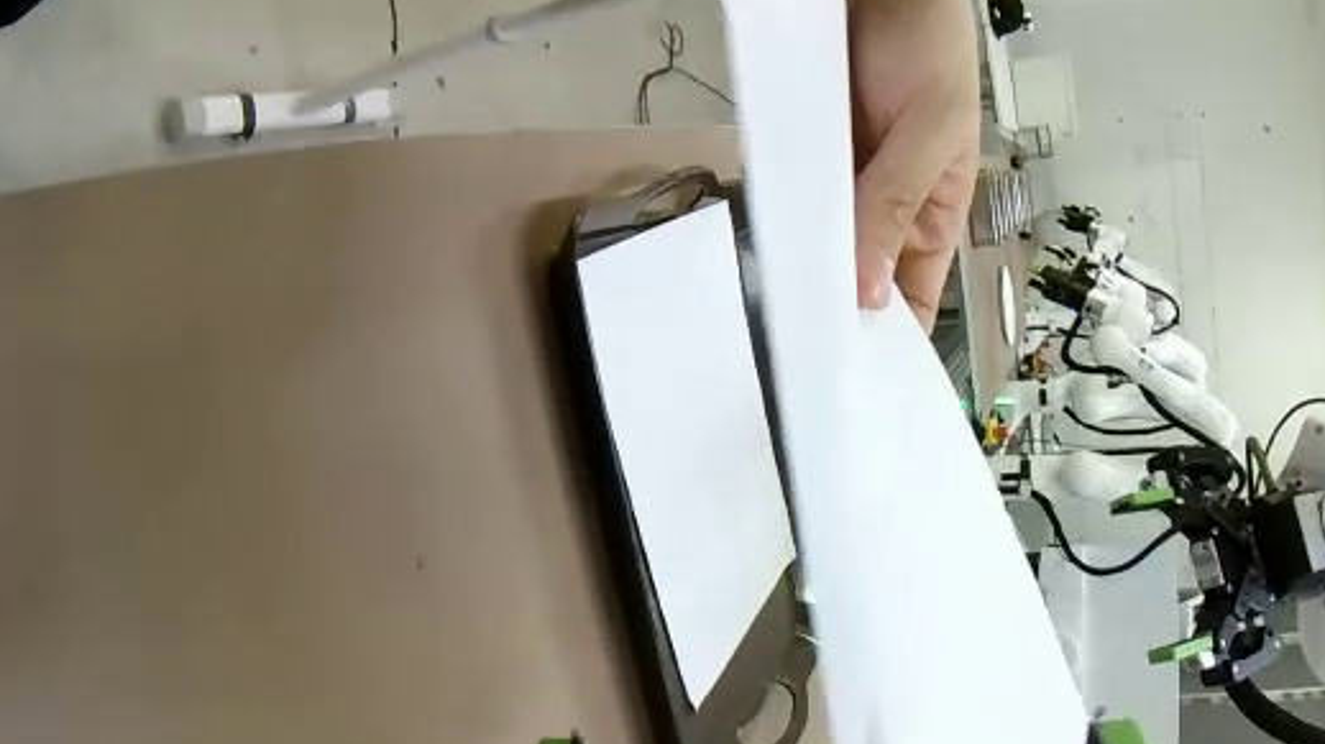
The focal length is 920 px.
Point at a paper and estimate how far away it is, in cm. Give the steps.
Location: (679, 379)
Opposite edges: (650, 230), (732, 652)
Apparent size = √((732 − 650)² + (652 − 230)²) = 430 px
Actual size ≈ 29.5 cm
Depth = focal length × actual size / apparent size = 920 × 29.5 / 430 = 63.1 cm
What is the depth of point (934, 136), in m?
0.263
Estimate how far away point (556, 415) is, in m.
0.470
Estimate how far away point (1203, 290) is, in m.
4.331
